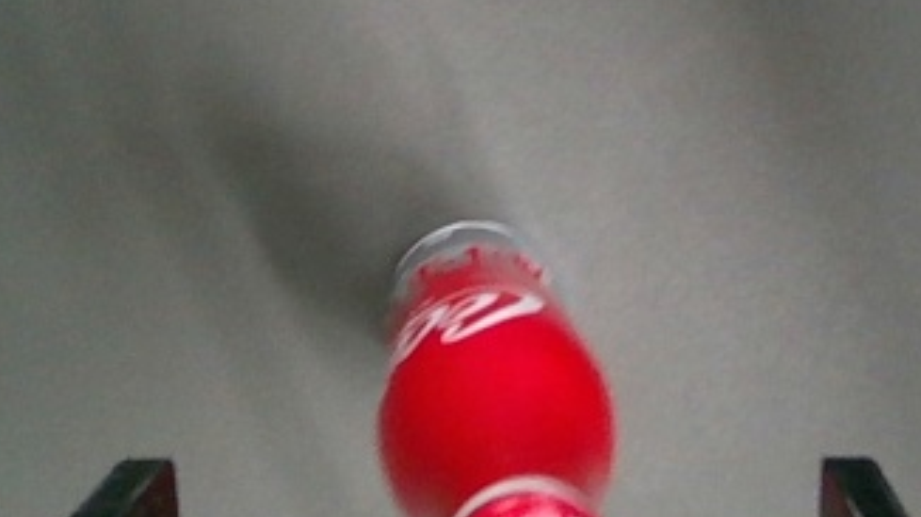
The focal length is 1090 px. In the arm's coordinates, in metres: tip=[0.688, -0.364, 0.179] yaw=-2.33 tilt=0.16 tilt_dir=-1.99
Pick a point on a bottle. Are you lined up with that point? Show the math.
Bottle: pixel (495, 413)
Going straight down, the gripper lands at: (462, 359)
Offset right in the image ≈ 0.006 m
Offset up in the image ≈ -0.006 m
Image right, in the arm's axes = (cos(yaw), sin(yaw)) = (cos(-2.33), sin(-2.33)) = (-0.688, -0.725)
Image up, in the arm's axes = (-sin(yaw), cos(yaw)) = (0.725, -0.688)
Move = offset right × image right + offset up × image up = 0.006 × (-0.688, -0.725) + (-0.006) × (0.725, -0.688) = (-0.008, 0.000) m
Target = tip + move = (0.688, -0.364) + (-0.008, 0.000) = (0.680, -0.364) m
Length of the move = √((-0.008)² + 0.000²) = 0.008 m
Lined up (within 0.02 m)? 0.008 < 0.02, so yes
